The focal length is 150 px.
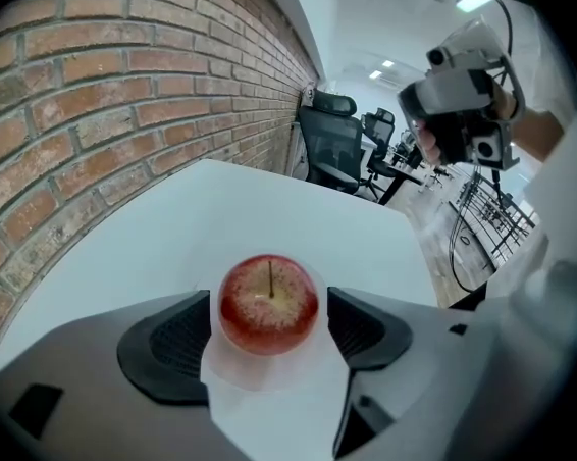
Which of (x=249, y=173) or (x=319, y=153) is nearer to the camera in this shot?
(x=249, y=173)

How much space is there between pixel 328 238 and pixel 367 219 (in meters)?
0.116

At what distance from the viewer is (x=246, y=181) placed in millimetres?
332

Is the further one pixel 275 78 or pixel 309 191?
pixel 275 78

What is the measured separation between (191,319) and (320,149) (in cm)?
98.5

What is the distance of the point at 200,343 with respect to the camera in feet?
0.214

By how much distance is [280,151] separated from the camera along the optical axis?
1178 millimetres

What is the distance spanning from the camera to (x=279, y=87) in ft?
2.339

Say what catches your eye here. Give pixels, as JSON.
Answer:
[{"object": "small white plate", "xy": [255, 379]}, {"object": "red apple", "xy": [266, 304]}]

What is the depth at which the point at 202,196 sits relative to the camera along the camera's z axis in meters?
0.271

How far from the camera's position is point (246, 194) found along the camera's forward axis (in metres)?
0.295

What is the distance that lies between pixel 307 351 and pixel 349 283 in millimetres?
101

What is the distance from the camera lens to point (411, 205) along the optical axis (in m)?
2.029

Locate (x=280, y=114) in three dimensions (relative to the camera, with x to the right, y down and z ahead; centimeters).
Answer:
(-3.6, -79.9, 89.5)

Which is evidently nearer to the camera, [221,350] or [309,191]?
[221,350]

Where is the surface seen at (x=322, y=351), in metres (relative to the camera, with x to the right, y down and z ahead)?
(0.037, 0.123, 0.135)

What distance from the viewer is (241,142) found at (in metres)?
0.569

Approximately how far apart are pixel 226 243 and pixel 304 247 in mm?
113
